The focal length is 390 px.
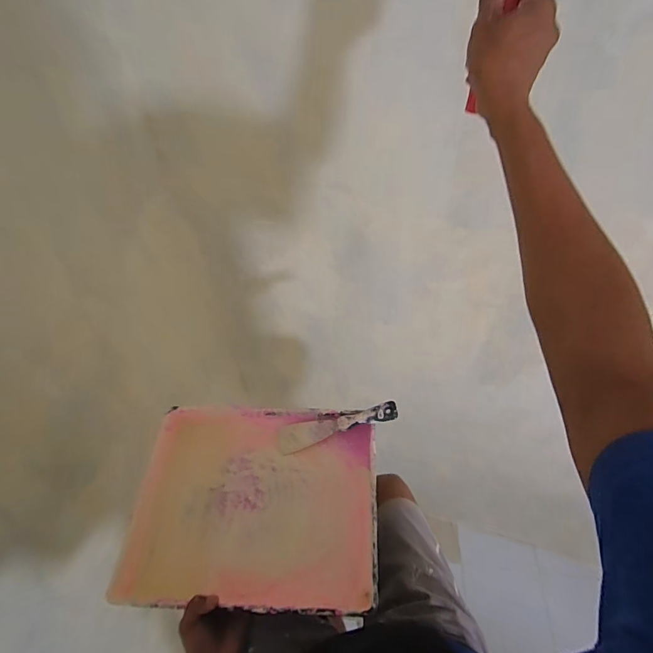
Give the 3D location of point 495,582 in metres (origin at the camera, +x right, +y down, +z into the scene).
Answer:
(0.843, 1.282, 1.964)

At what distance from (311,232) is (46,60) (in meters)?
0.58

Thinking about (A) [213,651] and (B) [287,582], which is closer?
(A) [213,651]

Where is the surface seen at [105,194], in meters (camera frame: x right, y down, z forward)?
(-0.426, -0.254, 0.758)

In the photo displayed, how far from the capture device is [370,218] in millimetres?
915

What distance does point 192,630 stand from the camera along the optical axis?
1.556ft

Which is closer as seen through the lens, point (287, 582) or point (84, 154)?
point (287, 582)

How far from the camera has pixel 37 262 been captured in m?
0.62

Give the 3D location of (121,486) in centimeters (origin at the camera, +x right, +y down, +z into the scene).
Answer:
(-40.1, 31.4, 76.9)

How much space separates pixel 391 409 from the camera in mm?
626

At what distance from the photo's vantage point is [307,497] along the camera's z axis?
0.61m

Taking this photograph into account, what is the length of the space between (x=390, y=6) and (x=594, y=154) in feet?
1.32

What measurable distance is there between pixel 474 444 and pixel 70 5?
2.01 meters

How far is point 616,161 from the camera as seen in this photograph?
64.1 cm

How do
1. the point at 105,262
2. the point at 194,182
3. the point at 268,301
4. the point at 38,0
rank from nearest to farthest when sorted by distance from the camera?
1. the point at 38,0
2. the point at 105,262
3. the point at 194,182
4. the point at 268,301

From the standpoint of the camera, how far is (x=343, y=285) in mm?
1109

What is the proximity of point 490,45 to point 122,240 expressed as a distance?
0.76 meters

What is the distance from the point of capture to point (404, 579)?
0.58m

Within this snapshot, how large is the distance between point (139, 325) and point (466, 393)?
147.9 centimetres

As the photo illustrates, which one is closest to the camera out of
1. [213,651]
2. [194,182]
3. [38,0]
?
[213,651]

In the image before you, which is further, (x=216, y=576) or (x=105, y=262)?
(x=105, y=262)

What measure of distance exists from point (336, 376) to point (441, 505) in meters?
1.17

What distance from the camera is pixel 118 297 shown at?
2.739 feet
